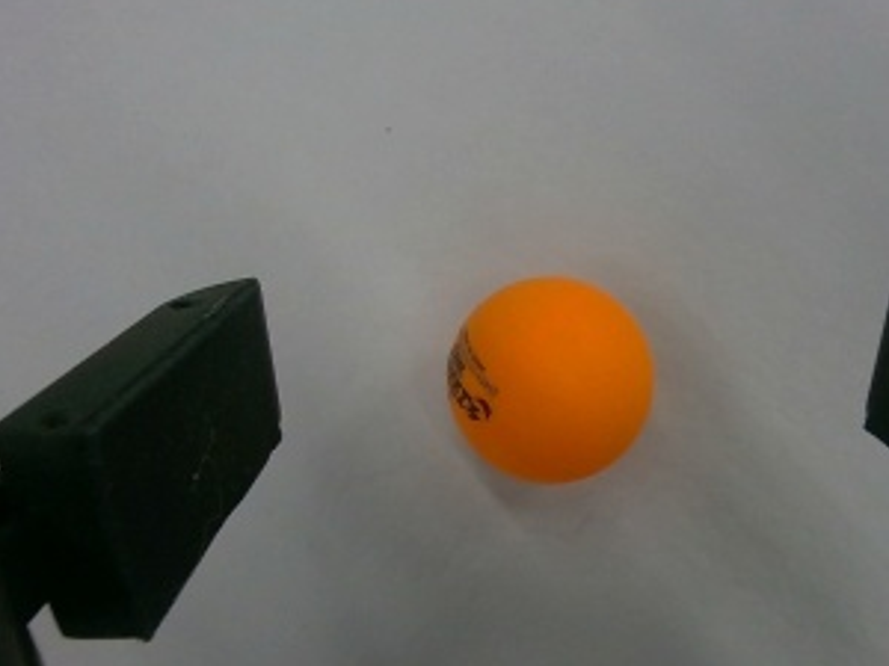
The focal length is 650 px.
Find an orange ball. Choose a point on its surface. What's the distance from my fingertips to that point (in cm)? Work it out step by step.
Where the fingertips would meet: pixel (577, 353), depth ≈ 11.2 cm
Orange ball: pixel (552, 362), depth ≈ 11.1 cm
Ahead = object depth - fingertip depth = 11.1 - 11.2 = -0.1 cm
Right of the fingertips ≈ -0.4 cm
Down from the fingertips ≈ 0.1 cm
Distance = √(ahead² + right² + down²) = √((-0.1)² + (-0.4)² + 0.1²) = 0.4 cm
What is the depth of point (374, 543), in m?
0.143
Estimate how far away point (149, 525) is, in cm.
6.4
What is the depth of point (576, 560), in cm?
14.2
